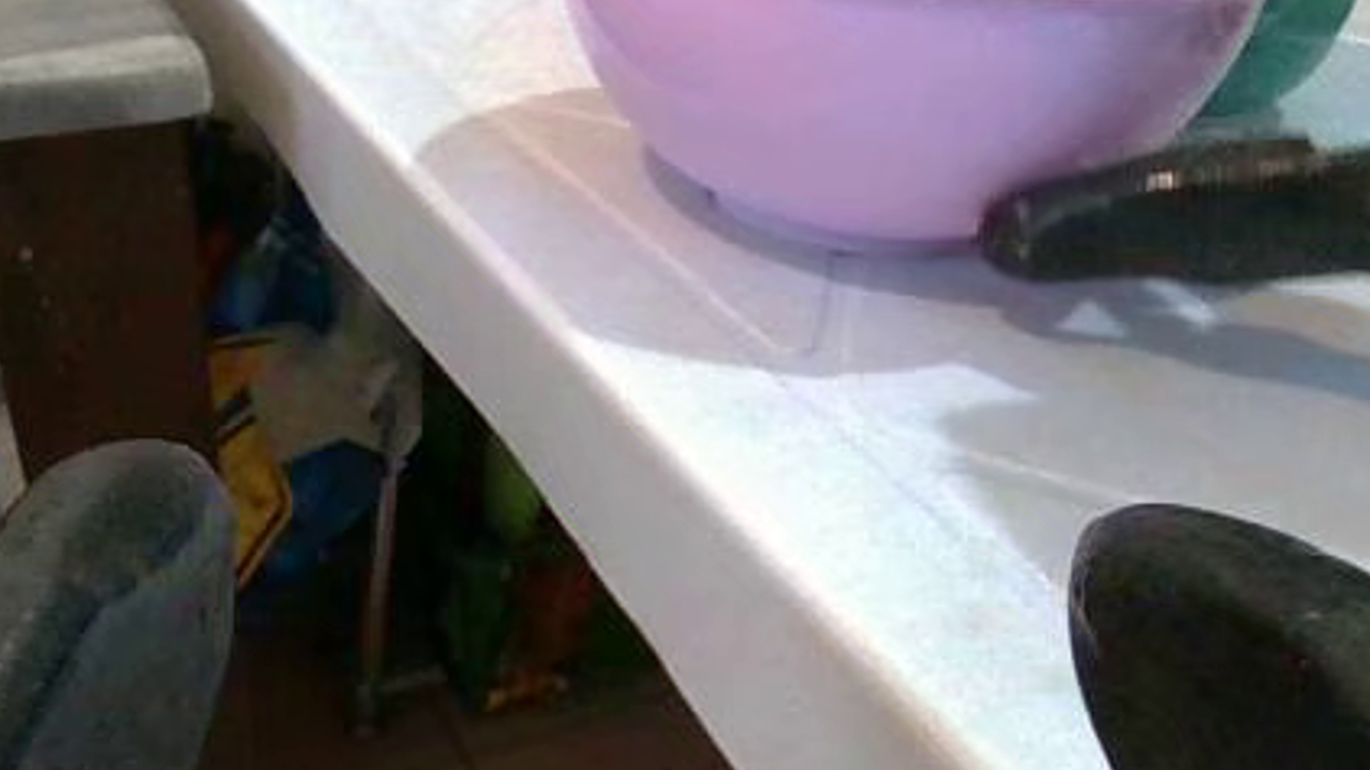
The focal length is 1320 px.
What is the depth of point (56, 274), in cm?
37.0
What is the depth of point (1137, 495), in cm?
20.0
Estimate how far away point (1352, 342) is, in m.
0.247
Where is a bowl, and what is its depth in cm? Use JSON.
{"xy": [800, 27], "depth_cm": 21.7}
